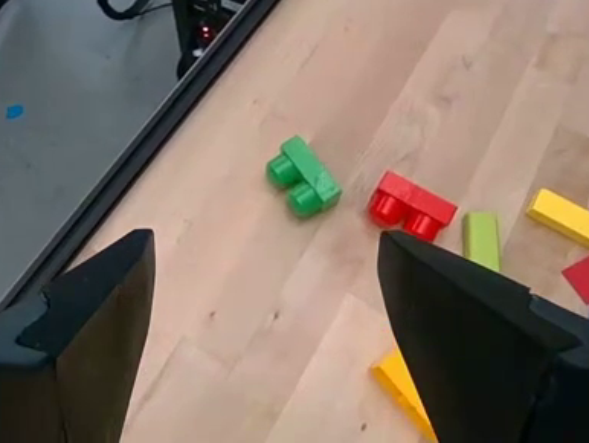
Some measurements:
Question: From the tips of the fingers, how far is it to the yellow block near [568, 219]? Reply in plain English.
Answer: approx 41.2 centimetres

Question: From the tips of the fingers, how far is it to the long green brick near [298, 170]? Reply in plain English.
Answer: approx 31.5 centimetres

